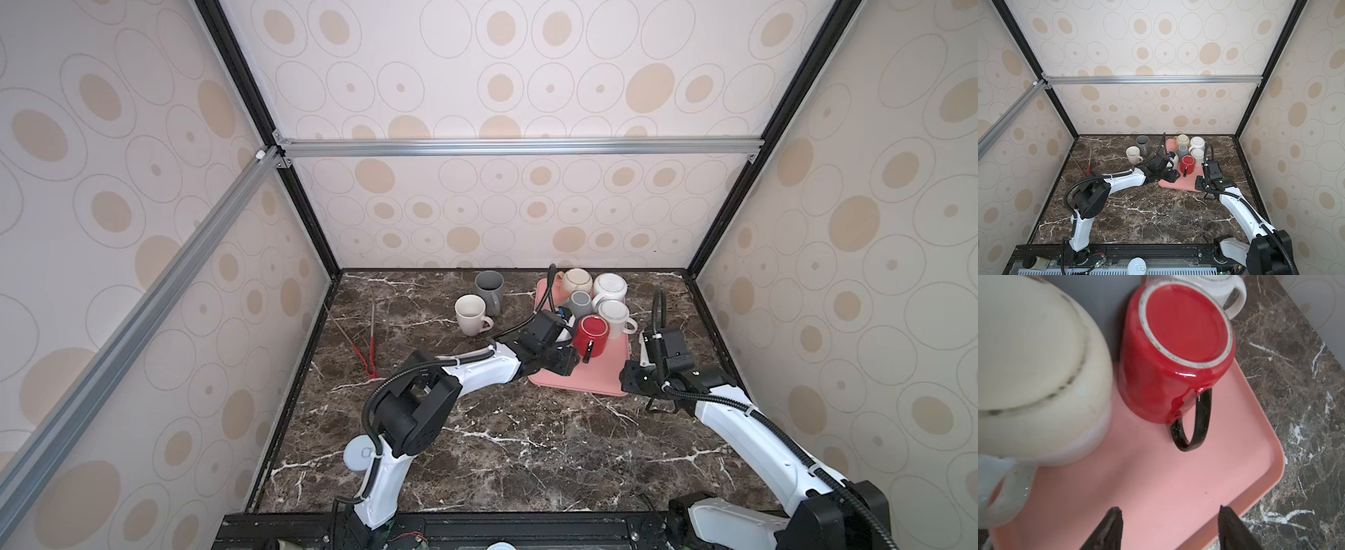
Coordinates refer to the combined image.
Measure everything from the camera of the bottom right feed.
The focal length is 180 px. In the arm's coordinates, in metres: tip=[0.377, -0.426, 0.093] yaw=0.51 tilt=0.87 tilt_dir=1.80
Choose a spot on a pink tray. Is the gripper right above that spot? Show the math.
Pink tray: pixel (1166, 491)
Spot straight below the gripper: (1142, 507)
Gap right in the image ≈ 0.021 m
Gap up in the image ≈ 0.011 m
Image right, in the arm's axes = (cos(yaw), sin(yaw)) = (cos(0.51), sin(0.51)) = (0.873, 0.488)
Image up, in the arm's axes = (-sin(yaw), cos(yaw)) = (-0.488, 0.873)
Move = gap right × image right + gap up × image up = 0.021 × (0.873, 0.488) + 0.011 × (-0.488, 0.873) = (0.013, 0.020) m
Target = tip + move = (0.377, -0.426) + (0.013, 0.020) = (0.390, -0.406) m
Distance to move = √(0.013² + 0.020²) = 0.024 m
Lined up (within 0.02 m)? 0.024 ≥ 0.02, so no
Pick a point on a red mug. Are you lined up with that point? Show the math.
Red mug: pixel (1177, 351)
Spot straight below the gripper: (1142, 507)
Gap right in the image ≈ 0.000 m
Gap up in the image ≈ 0.090 m
Image right, in the arm's axes = (cos(yaw), sin(yaw)) = (cos(0.51), sin(0.51)) = (0.873, 0.488)
Image up, in the arm's axes = (-sin(yaw), cos(yaw)) = (-0.488, 0.873)
Move = gap right × image right + gap up × image up = 0.000 × (0.873, 0.488) + 0.090 × (-0.488, 0.873) = (-0.044, 0.079) m
Target = tip + move = (0.377, -0.426) + (-0.044, 0.079) = (0.333, -0.347) m
Distance to move = √((-0.044)² + 0.079²) = 0.090 m
Lined up (within 0.02 m)? 0.090 ≥ 0.02, so no
